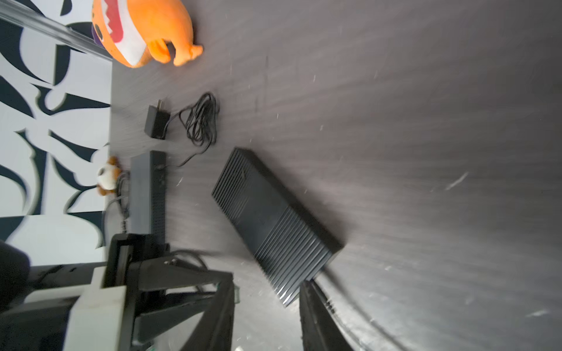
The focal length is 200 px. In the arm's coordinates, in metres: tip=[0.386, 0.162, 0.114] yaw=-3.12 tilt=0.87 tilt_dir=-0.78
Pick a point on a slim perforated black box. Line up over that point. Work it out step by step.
Slim perforated black box: at (291, 245)
Where the gripper would land: (326, 256)
Offset right in the image ≈ -0.031 m
Offset up in the image ≈ 0.004 m
Image right, in the arm's axes = (cos(yaw), sin(yaw)) = (cos(-3.12), sin(-3.12)) = (-1.000, -0.022)
Image up, in the arm's axes = (-sin(yaw), cos(yaw)) = (0.022, -1.000)
Move = offset right · image right + offset up · image up = -0.031 · (-1.000, -0.022) + 0.004 · (0.022, -1.000) = (0.031, -0.003) m
Target = tip + move = (0.386, 0.162) + (0.031, -0.003) = (0.417, 0.159) m
Length of the move = √(0.031² + (-0.003)²) = 0.031 m
Already lined up (within 0.02 m)? 0.031 ≥ 0.02, so no
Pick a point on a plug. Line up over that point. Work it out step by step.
Plug: at (157, 117)
Where the gripper would land: (326, 256)
Offset right in the image ≈ -0.303 m
Offset up in the image ≈ 0.178 m
Image right, in the arm's axes = (cos(yaw), sin(yaw)) = (cos(-3.12), sin(-3.12)) = (-1.000, -0.022)
Image up, in the arm's axes = (-sin(yaw), cos(yaw)) = (0.022, -1.000)
Move = offset right · image right + offset up · image up = -0.303 · (-1.000, -0.022) + 0.178 · (0.022, -1.000) = (0.307, -0.171) m
Target = tip + move = (0.386, 0.162) + (0.307, -0.171) = (0.693, -0.009) m
Length of the move = √(0.307² + (-0.171)²) = 0.351 m
Already lined up (within 0.02 m)? 0.351 ≥ 0.02, so no
